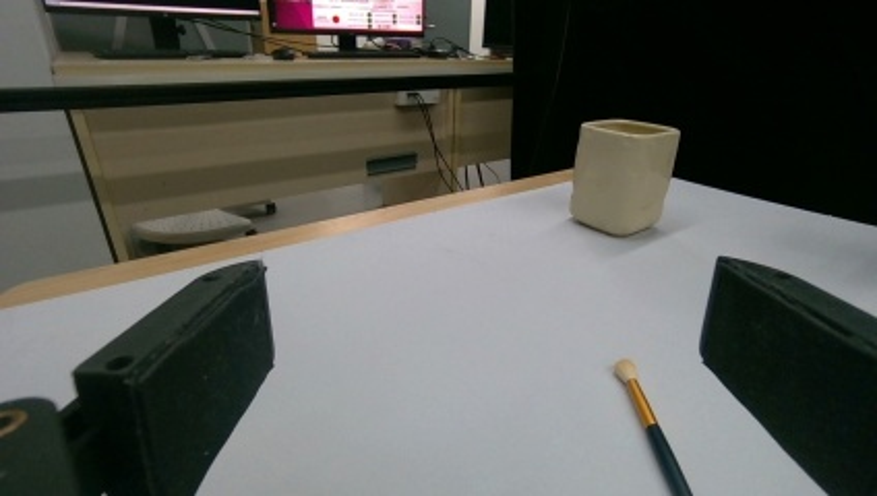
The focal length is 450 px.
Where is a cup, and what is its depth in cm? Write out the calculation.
Pixel: (625, 151)
Endpoints: (575, 169), (669, 185)
Size in pixels = sqrt((669 - 575)**2 + (185 - 169)**2) = 95 px
Physical size ~ 9.8 cm
Depth = focal length * physical size / size in pixels = 450 * 9.8 / 95 = 46.4 cm
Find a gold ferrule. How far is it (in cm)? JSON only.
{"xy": [646, 418], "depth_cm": 23.8}
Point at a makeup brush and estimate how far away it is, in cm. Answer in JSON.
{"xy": [625, 368], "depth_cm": 27.2}
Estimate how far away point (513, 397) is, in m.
0.258
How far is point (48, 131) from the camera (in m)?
1.080
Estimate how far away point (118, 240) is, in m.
1.247
